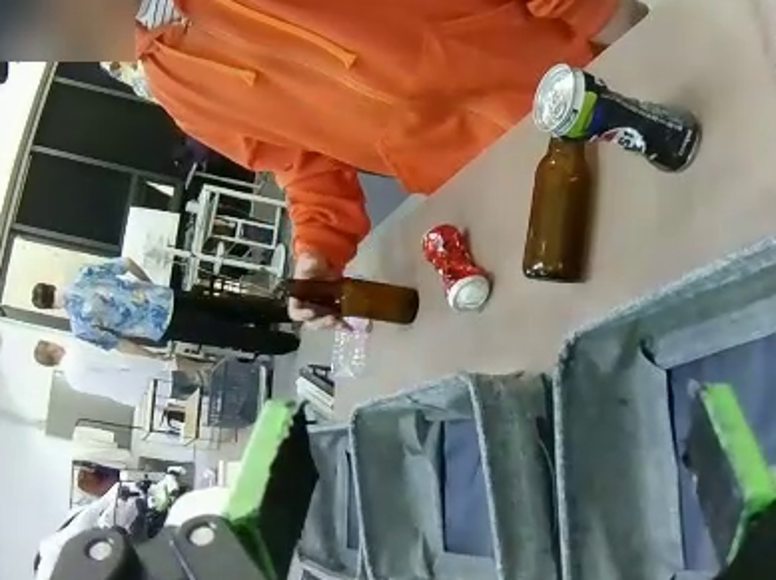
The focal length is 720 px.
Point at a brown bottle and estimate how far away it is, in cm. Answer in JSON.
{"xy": [561, 178], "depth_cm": 67.5}
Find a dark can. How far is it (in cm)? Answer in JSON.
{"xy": [575, 106], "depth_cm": 51.9}
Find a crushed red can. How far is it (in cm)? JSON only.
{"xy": [447, 252], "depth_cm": 86.2}
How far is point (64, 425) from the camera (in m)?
5.123
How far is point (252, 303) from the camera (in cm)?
499.6
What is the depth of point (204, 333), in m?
4.702
